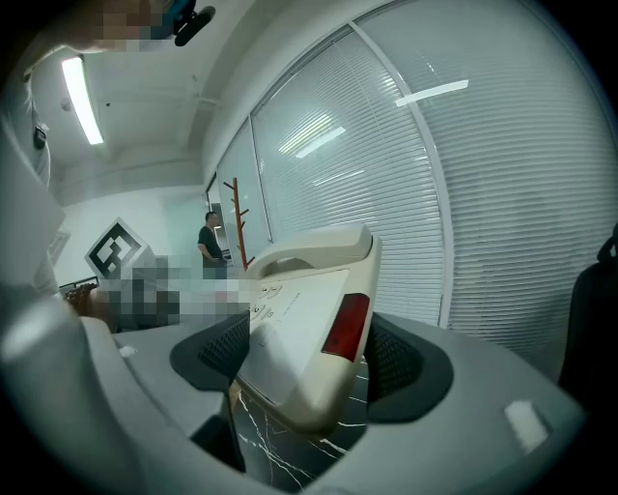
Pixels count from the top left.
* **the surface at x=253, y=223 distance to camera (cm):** 140.0
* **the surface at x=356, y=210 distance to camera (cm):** 69.0
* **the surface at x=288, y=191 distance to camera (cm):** 98.1
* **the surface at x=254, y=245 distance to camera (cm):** 147.6
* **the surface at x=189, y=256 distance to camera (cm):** 253.8
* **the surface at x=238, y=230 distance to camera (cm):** 113.3
